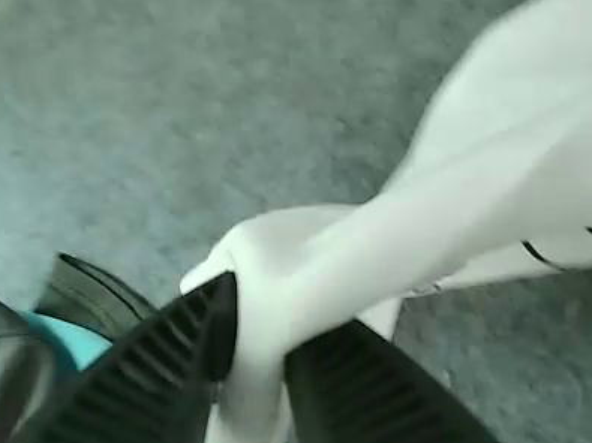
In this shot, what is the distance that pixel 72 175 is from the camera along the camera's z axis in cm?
41.4

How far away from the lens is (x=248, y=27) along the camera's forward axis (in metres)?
0.391

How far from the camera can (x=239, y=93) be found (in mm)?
385

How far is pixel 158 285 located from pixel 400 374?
290 millimetres

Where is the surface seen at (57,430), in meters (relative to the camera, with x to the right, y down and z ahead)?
(-0.031, 0.027, 0.090)

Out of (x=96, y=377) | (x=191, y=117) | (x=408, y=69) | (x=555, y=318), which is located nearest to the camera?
(x=96, y=377)

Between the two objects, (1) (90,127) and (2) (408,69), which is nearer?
(2) (408,69)

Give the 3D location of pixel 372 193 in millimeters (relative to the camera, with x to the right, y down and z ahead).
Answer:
(39, -14, 349)

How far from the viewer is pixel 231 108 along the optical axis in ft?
1.263

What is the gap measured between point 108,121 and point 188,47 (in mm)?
68

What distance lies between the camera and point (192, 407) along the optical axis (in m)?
0.100

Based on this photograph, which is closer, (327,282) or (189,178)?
(327,282)

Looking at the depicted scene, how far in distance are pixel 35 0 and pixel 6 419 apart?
0.910 ft

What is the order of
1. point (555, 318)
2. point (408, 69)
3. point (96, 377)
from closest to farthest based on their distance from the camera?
point (96, 377) → point (555, 318) → point (408, 69)

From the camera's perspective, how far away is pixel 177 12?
409mm

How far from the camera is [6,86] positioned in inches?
17.55

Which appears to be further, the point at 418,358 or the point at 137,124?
the point at 137,124

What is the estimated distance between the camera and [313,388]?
111 mm

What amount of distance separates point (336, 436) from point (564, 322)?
0.240 meters

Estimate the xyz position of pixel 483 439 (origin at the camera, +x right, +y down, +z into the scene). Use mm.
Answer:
(24, 28, 91)

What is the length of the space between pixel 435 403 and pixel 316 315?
1.14 inches

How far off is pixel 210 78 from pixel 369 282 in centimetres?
29.4

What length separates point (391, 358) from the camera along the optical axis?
111mm
